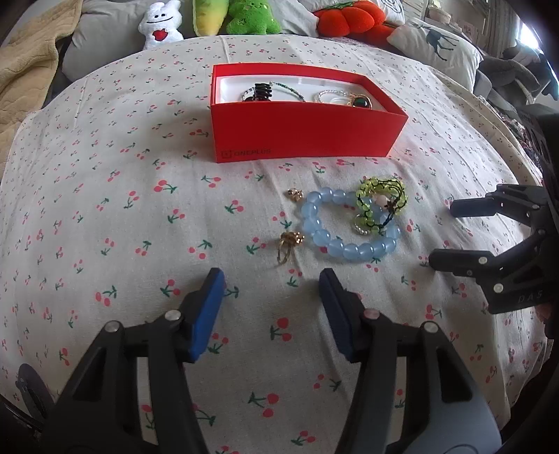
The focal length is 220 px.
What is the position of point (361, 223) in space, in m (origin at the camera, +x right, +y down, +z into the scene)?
(0.068, 0.003, 0.150)

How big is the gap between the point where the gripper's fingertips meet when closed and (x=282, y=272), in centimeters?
1.1

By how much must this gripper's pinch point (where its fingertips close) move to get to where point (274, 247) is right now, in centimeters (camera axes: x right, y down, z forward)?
(0.3, -1.8, 0.1)

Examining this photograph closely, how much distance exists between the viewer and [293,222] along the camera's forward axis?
0.143 m

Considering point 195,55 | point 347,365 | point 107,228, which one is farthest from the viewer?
point 195,55

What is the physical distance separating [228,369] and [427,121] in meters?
0.408

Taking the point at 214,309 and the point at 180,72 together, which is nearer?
the point at 214,309

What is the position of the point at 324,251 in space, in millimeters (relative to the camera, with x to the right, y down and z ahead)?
(34, 20, 134)

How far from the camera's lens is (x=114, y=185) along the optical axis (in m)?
0.146

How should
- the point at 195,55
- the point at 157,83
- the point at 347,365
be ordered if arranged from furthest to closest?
the point at 195,55, the point at 157,83, the point at 347,365

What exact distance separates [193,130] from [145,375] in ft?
0.676

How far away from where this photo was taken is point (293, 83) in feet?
0.622

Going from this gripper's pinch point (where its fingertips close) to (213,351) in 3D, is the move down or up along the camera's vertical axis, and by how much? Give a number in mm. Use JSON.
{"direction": "down", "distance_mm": 34}

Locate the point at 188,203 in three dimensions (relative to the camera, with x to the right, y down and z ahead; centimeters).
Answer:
(-5.6, -1.1, 14.0)

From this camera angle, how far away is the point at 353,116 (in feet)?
0.495

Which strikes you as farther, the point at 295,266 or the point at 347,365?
the point at 295,266

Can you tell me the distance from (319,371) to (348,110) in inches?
6.98

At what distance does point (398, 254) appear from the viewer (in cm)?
13.6

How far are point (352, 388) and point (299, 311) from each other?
0.181 feet

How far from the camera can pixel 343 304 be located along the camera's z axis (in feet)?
0.275

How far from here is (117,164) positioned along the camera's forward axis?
161mm

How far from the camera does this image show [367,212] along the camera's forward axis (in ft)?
0.485

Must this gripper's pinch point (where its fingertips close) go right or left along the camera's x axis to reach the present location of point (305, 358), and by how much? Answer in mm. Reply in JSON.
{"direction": "right", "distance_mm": 19}

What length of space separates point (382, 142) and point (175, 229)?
7.78 inches

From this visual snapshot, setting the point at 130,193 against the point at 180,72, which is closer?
the point at 130,193

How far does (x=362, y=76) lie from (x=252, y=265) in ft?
0.797

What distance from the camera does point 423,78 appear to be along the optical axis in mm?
370
